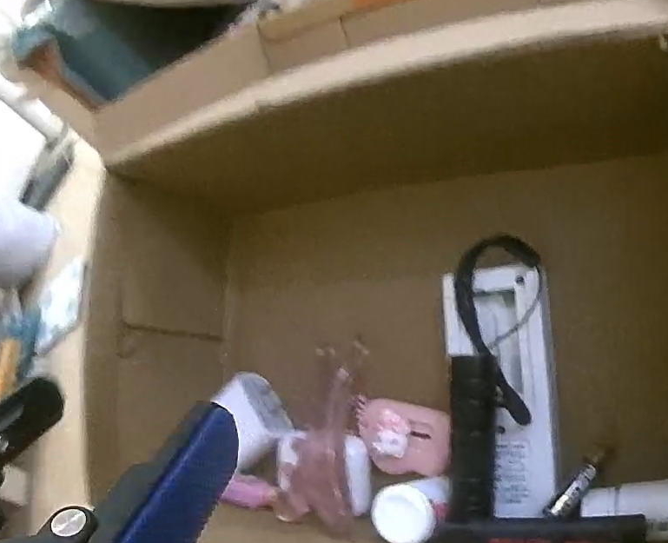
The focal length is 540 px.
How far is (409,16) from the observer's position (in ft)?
1.079

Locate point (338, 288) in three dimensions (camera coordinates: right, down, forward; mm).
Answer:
(2, 9, 296)

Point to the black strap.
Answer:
[467, 306]

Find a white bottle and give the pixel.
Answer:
(406, 512)

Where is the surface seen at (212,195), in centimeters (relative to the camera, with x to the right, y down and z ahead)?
(-7.4, -4.4, 31.4)

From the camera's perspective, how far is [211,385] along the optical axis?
0.330 metres

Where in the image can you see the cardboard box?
[380,123]

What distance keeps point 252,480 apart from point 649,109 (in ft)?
0.868

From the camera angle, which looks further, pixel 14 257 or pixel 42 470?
pixel 14 257

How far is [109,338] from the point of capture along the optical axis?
0.271 m

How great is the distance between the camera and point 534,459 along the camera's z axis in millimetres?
201

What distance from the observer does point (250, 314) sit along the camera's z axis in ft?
1.086

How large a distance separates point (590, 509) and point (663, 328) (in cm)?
8.4

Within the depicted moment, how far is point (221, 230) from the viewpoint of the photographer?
1.139ft

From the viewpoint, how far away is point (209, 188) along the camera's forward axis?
304 mm

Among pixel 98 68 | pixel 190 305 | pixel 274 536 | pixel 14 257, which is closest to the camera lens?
pixel 274 536

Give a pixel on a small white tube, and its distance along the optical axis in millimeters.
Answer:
(645, 502), 170 millimeters

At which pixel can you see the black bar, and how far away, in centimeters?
[542, 542], 17.3 centimeters

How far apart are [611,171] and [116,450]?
11.43 inches

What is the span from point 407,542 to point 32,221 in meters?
2.074

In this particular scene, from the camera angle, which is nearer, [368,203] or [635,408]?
[635,408]

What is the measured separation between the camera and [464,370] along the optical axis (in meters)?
0.208
